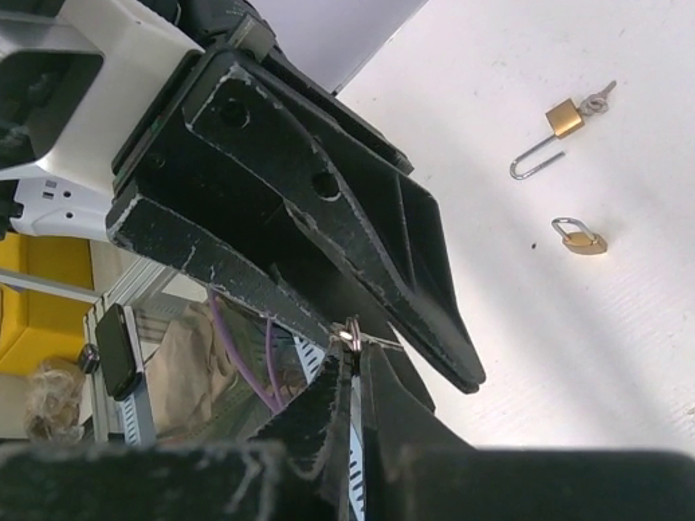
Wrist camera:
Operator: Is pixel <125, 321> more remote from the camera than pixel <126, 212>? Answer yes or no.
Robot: yes
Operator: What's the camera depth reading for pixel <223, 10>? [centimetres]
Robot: about 22.5 centimetres
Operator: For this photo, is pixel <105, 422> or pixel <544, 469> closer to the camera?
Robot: pixel <544, 469>
